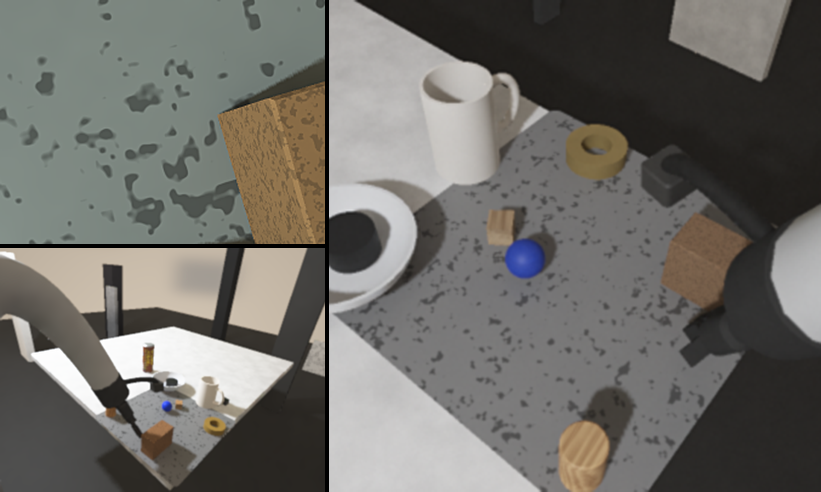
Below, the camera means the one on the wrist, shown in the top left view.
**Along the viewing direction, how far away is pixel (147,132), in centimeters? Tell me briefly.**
The depth is 13.9 cm.

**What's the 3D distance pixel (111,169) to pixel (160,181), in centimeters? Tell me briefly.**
Best guess: 1.6 cm.

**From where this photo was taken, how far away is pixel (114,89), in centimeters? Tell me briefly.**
Roughly 13.9 cm.

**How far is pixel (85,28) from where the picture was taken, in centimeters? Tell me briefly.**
Around 13.9 cm.

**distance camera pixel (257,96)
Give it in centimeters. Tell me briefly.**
Close to 14.1 cm.

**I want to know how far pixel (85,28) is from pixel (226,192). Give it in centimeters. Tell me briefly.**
6.9 cm or so.

